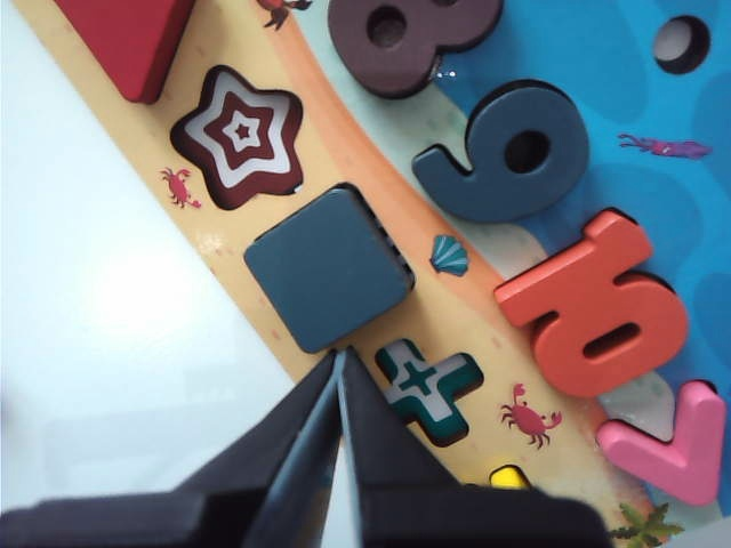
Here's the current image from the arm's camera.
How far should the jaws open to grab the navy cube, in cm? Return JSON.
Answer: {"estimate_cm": 3.4}
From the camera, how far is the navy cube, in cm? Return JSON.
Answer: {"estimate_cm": 13.0}
